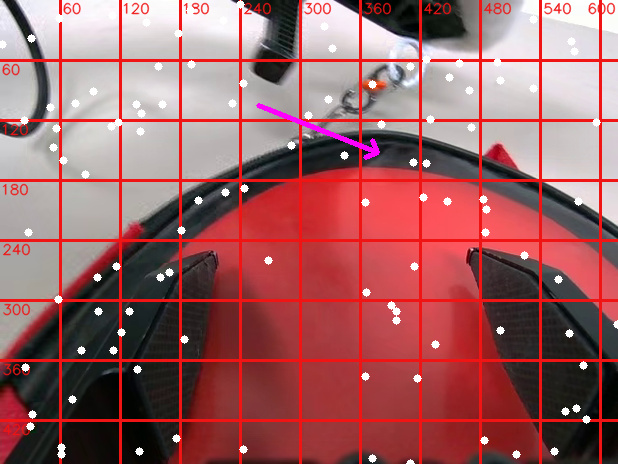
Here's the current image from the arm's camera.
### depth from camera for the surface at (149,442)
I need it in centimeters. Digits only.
6.4

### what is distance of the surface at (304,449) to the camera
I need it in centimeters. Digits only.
8.5

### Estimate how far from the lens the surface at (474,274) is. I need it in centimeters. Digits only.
10.6

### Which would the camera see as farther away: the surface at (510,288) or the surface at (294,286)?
surface at (294,286)

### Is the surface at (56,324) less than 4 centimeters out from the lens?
no

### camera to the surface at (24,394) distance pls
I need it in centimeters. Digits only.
8.0

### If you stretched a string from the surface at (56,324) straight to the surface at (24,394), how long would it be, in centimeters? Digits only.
1.5

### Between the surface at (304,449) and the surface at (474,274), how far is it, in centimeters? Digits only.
6.4

